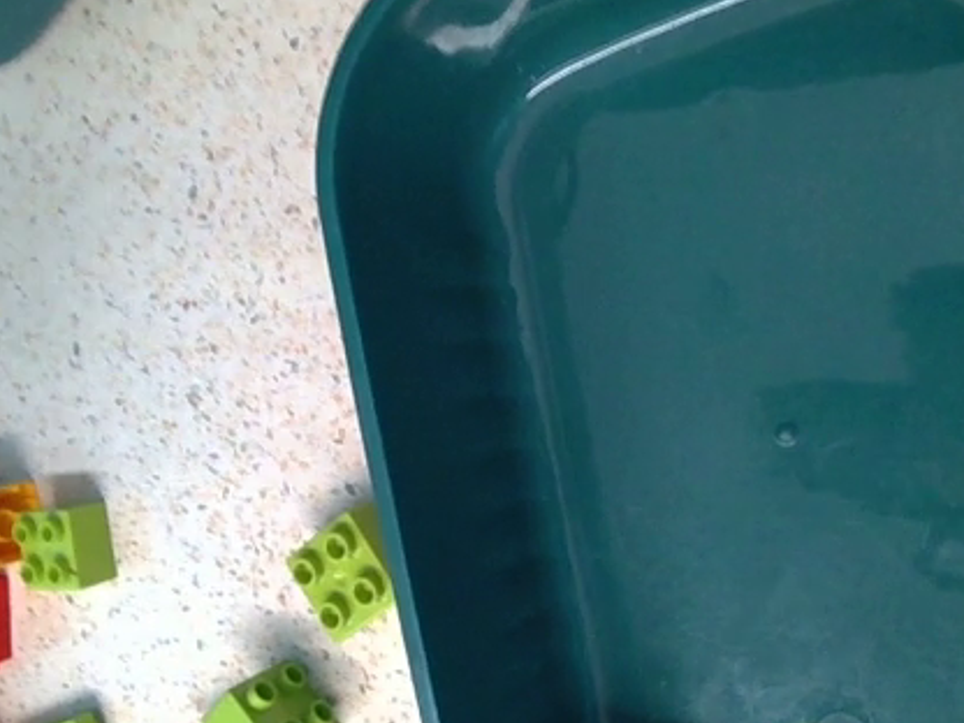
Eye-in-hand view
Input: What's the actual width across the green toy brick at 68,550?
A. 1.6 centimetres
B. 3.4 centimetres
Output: B. 3.4 centimetres
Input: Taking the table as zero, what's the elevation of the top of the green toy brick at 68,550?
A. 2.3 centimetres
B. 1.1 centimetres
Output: A. 2.3 centimetres
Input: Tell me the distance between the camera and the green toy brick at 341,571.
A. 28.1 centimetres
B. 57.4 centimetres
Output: A. 28.1 centimetres
